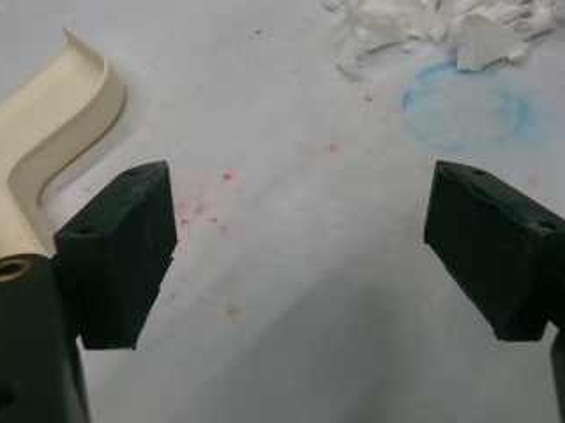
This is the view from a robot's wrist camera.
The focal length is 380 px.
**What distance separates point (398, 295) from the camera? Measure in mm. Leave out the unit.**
119

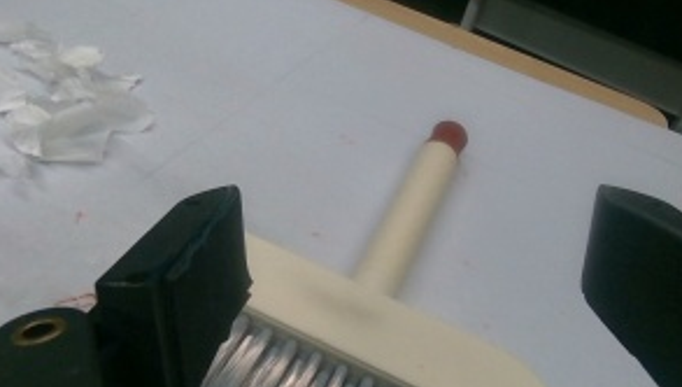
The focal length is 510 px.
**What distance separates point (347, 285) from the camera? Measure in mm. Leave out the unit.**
206

